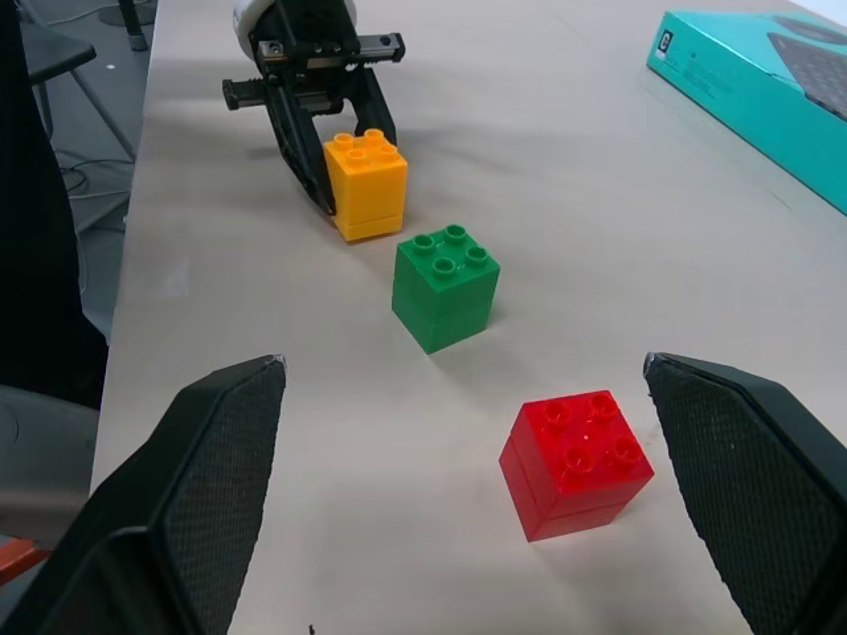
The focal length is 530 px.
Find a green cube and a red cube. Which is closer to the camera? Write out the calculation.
Green cube: at (445, 274), depth: about 18.7 cm
Red cube: at (575, 463), depth: about 14.0 cm
Comparison: 14.0 < 18.7
Answer: red cube
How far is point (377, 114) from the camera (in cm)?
26.8
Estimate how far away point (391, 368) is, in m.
0.206
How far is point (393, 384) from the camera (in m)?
0.201
